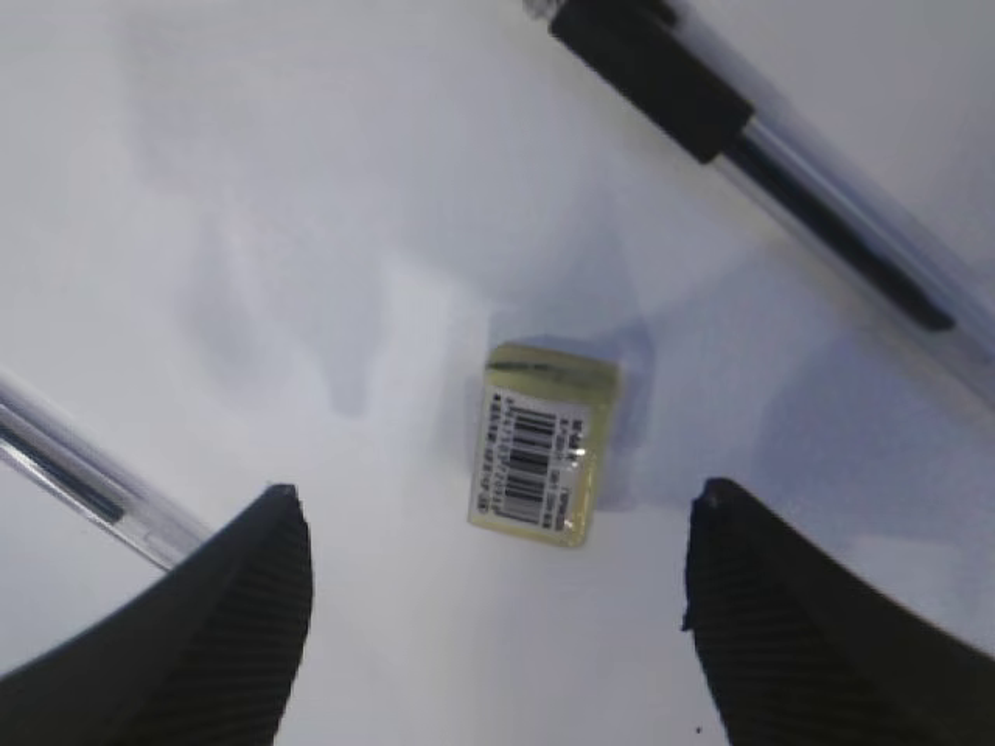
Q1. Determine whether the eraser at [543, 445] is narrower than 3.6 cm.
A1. Yes

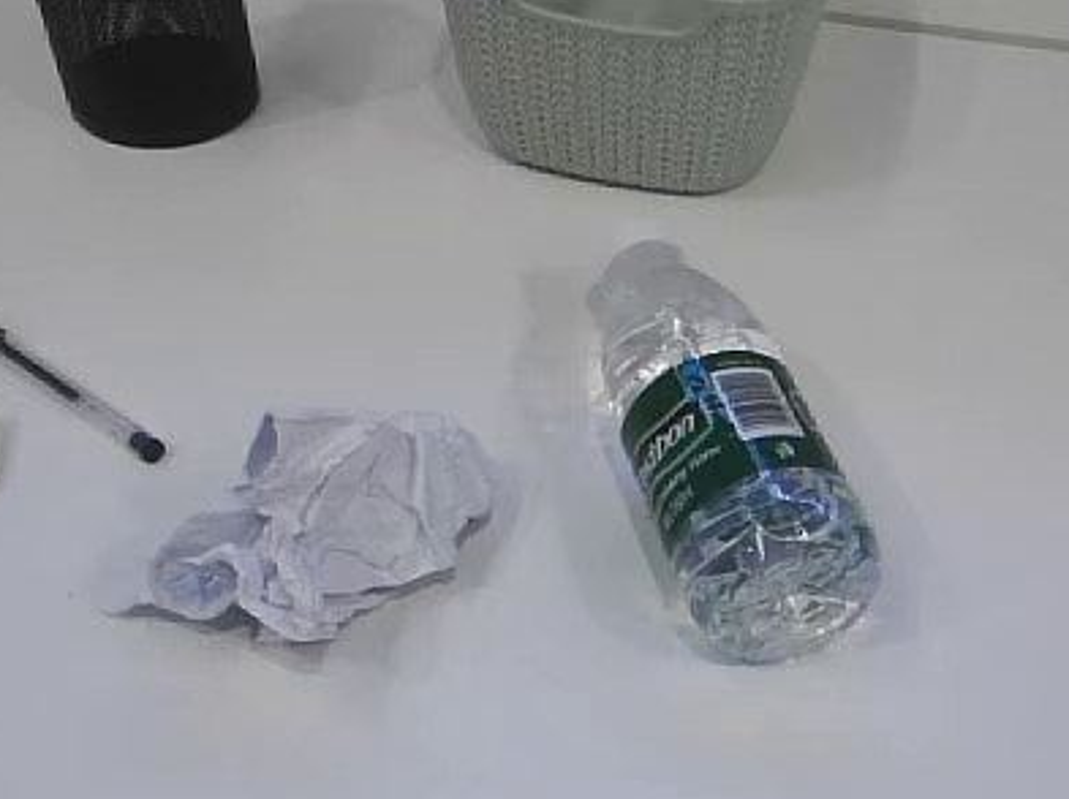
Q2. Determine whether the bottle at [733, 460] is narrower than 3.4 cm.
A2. No

